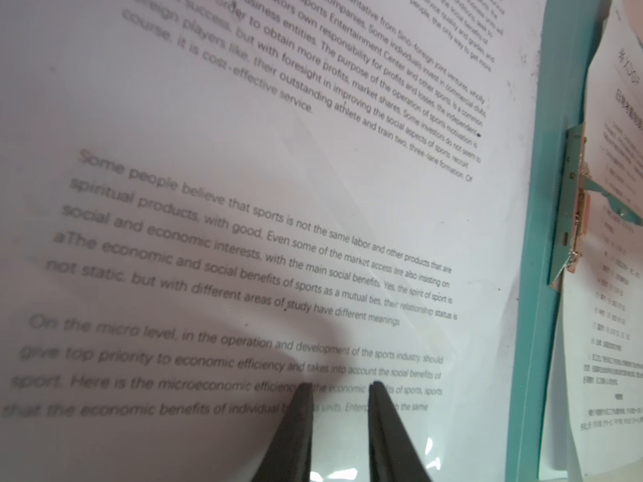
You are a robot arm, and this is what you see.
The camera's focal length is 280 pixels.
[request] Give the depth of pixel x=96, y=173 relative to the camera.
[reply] 0.08 metres
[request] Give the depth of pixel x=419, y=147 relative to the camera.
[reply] 0.12 metres
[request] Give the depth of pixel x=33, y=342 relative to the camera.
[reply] 0.07 metres
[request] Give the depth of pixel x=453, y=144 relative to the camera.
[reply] 0.13 metres
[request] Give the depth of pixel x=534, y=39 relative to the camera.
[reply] 0.16 metres
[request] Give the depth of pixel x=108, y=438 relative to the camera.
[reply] 0.08 metres
